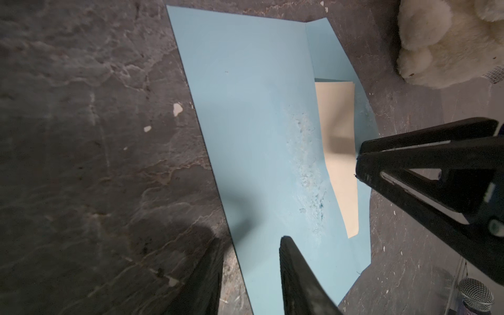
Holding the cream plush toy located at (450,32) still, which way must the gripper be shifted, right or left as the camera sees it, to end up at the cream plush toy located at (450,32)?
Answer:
right
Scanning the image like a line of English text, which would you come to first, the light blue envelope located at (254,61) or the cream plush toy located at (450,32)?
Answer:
the light blue envelope
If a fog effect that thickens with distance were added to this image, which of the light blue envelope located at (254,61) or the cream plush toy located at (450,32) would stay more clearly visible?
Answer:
the light blue envelope
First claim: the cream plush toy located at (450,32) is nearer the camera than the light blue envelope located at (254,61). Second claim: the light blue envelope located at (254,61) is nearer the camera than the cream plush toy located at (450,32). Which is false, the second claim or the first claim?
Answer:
the first claim
